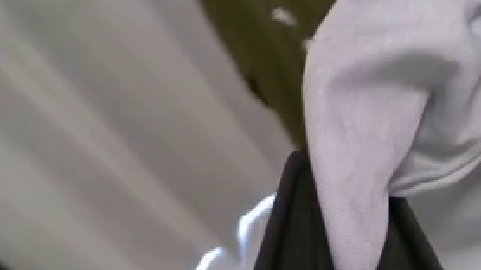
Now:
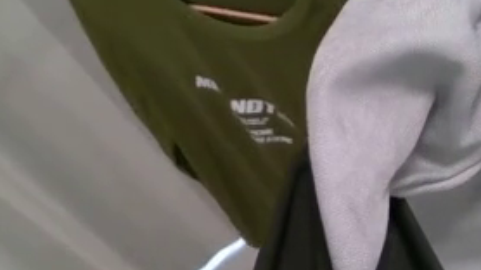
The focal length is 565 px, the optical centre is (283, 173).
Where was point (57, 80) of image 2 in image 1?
[121, 10]
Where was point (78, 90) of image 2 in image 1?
[140, 22]
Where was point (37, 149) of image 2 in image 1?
[96, 79]
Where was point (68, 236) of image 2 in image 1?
[121, 168]
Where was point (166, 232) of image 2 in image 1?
[217, 174]
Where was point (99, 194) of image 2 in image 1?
[154, 130]
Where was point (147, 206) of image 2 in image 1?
[200, 146]
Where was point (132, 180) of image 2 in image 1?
[187, 119]
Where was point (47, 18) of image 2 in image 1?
out of view
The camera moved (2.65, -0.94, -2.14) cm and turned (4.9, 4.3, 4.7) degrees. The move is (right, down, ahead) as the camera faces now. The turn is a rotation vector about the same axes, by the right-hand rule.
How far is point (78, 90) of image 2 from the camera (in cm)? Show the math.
In image 1: (140, 22)
Lens distortion: small
Corrected for the turn = (140, 22) rotated by (-4.9, -4.3, -4.7) degrees = (87, 84)
Disparity in x = 87 − 78 = 9 px, too small to triangulate
Depth by eye ≈ 112.3 cm
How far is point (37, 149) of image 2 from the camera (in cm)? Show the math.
In image 1: (96, 79)
Lens distortion: small
Corrected for the turn = (96, 79) rotated by (-4.9, -4.3, -4.7) degrees = (44, 144)
Disparity in x = 44 − 37 = 7 px, too small to triangulate
Depth by eye ≈ 110.8 cm
